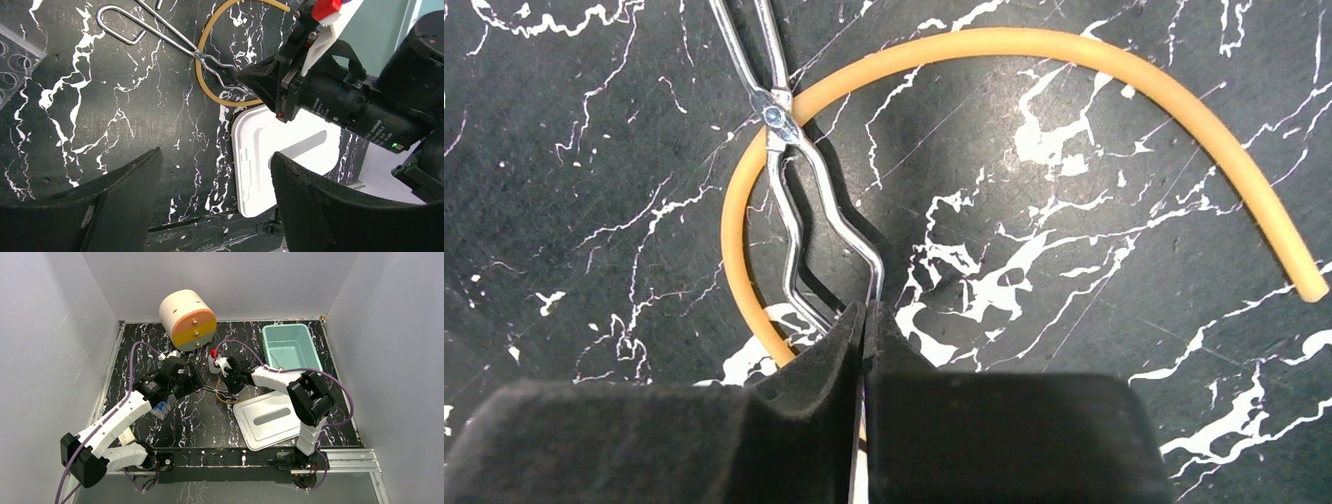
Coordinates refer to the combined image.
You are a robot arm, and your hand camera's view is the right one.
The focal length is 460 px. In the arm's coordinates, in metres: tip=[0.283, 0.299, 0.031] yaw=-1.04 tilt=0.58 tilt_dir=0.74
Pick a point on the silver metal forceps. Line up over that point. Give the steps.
Silver metal forceps: pixel (776, 116)
Where the gripper would land: (871, 294)
Gap right in the image ~ -0.028 m
Gap up in the image ~ 0.061 m
Image right, in the arm's axes = (cos(yaw), sin(yaw)) = (cos(-1.04), sin(-1.04)) = (0.506, -0.862)
Image up, in the arm's axes = (-sin(yaw), cos(yaw)) = (0.862, 0.506)
Move = gap right * image right + gap up * image up = -0.028 * (0.506, -0.862) + 0.061 * (0.862, 0.506) = (0.038, 0.055) m
Target = tip + move = (0.283, 0.299) + (0.038, 0.055) = (0.321, 0.354) m
Length of the move = sqrt(0.038**2 + 0.055**2) = 0.067 m
Already lined up (within 0.02 m)? 0.067 >= 0.02, so no
